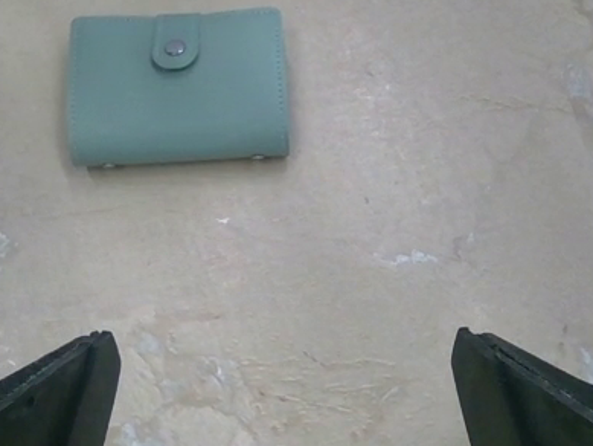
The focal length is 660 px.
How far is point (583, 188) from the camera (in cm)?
32.8
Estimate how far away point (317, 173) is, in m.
0.33
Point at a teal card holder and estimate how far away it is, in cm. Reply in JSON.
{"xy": [177, 78], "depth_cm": 31.7}
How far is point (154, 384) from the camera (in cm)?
29.3
